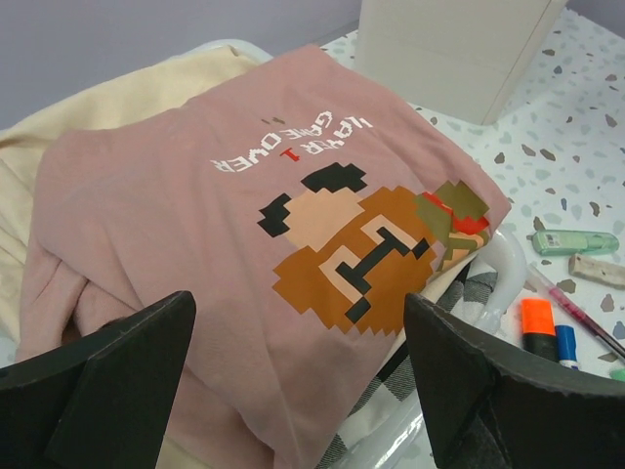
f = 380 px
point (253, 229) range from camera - 8 in.
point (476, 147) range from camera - 18 in.
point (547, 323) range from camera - 13 in.
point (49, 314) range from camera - 7 in.
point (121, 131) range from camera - 11 in.
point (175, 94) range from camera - 13 in.
